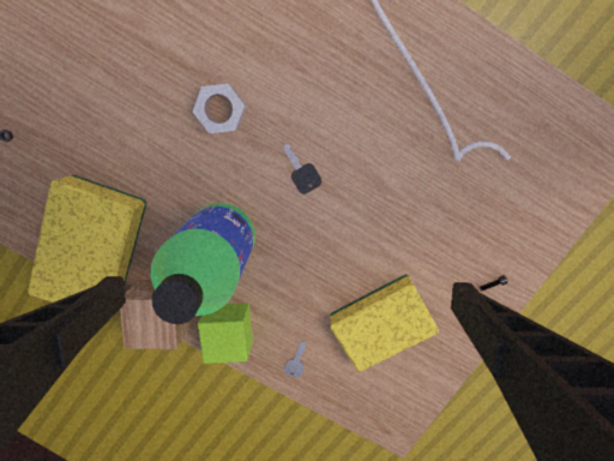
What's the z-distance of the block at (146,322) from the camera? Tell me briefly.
Roughly 417 mm.
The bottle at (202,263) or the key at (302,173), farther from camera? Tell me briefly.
the key
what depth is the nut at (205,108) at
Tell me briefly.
Roughly 399 mm.
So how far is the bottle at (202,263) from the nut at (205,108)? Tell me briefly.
151 mm or so.
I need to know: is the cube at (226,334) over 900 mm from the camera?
Nope.
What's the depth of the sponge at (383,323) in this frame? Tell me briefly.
It's about 433 mm away.
